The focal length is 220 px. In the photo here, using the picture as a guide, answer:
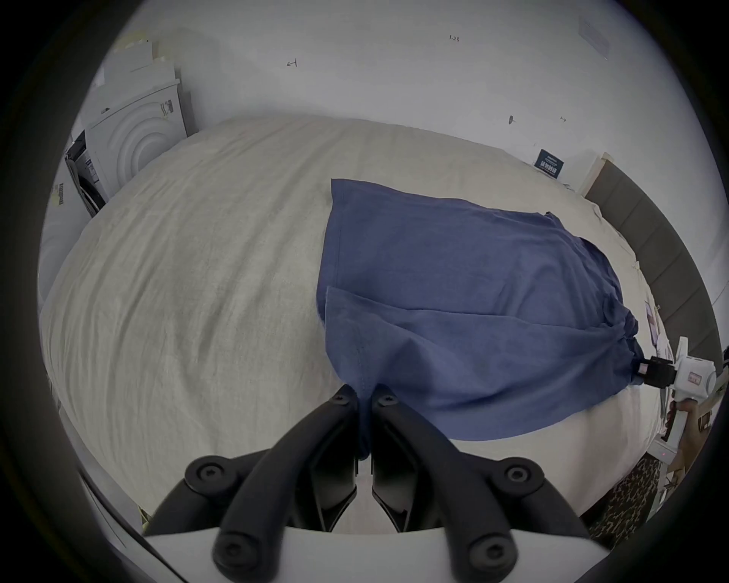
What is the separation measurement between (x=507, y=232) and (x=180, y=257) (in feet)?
1.616

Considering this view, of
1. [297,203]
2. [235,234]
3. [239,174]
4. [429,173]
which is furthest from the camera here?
[429,173]

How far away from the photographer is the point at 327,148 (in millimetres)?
421

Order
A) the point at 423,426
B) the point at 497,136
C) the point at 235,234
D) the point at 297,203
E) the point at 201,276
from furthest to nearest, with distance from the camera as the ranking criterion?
the point at 497,136, the point at 297,203, the point at 235,234, the point at 201,276, the point at 423,426

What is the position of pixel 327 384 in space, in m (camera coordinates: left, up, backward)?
(0.031, -0.077, -0.167)

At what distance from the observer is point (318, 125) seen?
57.2cm

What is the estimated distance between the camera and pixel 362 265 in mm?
234

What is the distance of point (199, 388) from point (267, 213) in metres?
0.234

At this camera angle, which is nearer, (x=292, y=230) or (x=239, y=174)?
(x=292, y=230)

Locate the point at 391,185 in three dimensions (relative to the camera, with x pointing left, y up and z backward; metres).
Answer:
(-0.045, 0.182, -0.337)

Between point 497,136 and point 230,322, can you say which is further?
point 497,136

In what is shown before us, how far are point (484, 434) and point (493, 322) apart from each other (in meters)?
0.114

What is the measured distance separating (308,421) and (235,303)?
0.169m

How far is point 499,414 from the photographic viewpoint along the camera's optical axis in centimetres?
15.4

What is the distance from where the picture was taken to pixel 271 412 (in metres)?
0.148

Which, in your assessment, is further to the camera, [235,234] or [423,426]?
[235,234]

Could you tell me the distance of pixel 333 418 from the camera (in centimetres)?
7.5

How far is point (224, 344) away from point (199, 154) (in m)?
0.622

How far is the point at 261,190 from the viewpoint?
30.2cm

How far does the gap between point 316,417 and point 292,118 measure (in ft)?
3.210

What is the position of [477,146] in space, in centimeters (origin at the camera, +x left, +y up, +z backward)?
(-44.9, 58.5, -65.7)

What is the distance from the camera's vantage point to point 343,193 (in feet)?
0.948

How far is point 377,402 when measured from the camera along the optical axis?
8.6 centimetres
